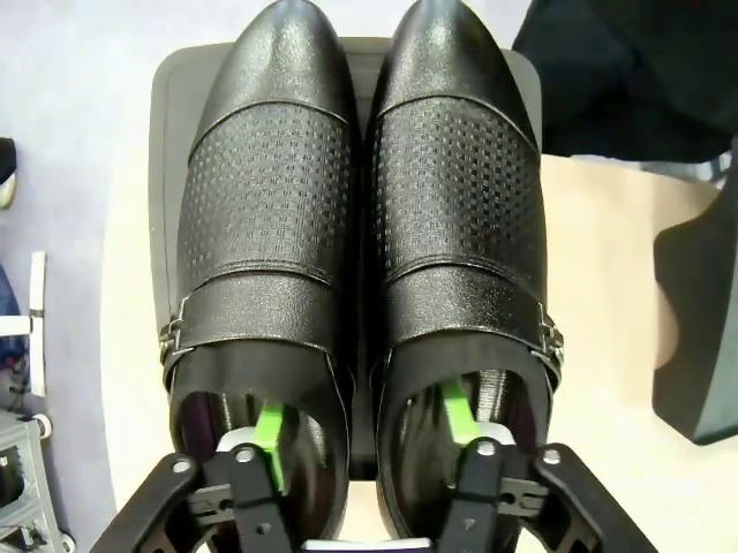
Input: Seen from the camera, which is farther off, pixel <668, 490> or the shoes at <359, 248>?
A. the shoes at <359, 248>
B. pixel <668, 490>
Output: B. pixel <668, 490>
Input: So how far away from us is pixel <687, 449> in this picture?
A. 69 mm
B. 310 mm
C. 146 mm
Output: B. 310 mm
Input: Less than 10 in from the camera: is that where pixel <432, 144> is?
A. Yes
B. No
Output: A. Yes
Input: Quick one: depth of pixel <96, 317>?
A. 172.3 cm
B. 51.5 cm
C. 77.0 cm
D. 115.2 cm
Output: D. 115.2 cm
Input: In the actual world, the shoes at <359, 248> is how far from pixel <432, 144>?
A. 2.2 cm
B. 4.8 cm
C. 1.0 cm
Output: B. 4.8 cm
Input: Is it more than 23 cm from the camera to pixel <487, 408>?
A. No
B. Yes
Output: A. No
